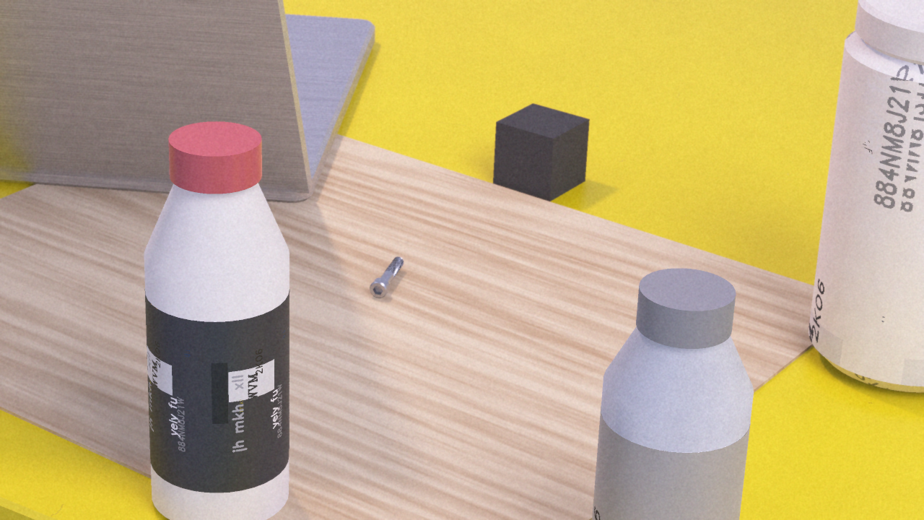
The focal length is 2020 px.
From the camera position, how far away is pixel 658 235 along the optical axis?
3.045ft

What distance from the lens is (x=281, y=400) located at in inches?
27.00

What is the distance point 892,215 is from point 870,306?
4.0 centimetres

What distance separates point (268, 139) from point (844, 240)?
265mm

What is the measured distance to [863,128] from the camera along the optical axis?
0.76 metres

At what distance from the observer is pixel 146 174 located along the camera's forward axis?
93.5cm

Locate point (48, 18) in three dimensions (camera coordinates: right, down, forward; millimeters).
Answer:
(-171, -100, 836)

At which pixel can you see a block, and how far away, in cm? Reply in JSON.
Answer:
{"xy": [541, 152], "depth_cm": 95.0}

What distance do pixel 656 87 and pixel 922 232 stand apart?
1.168 ft

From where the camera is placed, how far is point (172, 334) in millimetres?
662

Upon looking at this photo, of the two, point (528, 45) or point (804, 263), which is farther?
point (528, 45)

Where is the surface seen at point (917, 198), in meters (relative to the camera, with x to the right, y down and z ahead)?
(0.171, -0.023, 0.758)

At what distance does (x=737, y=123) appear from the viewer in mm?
1059

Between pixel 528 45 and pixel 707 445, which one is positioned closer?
pixel 707 445

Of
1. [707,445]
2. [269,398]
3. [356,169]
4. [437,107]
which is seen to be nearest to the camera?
[707,445]

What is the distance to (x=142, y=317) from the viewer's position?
0.83 metres

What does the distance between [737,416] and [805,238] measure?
1.041ft

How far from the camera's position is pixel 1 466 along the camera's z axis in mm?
725
